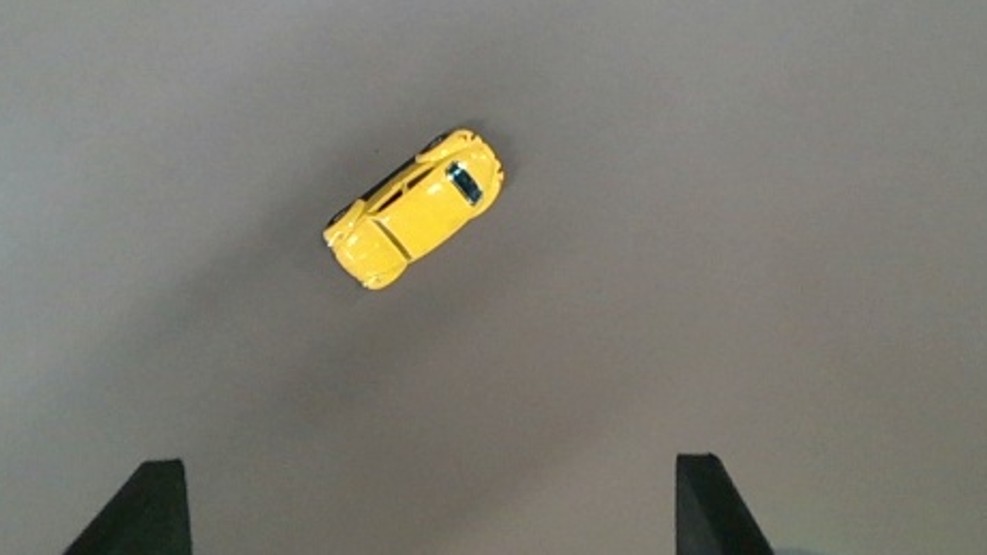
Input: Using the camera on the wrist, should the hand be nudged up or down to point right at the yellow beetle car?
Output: That's a move up.
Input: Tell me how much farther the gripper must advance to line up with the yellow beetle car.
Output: Something like 0.294 m.
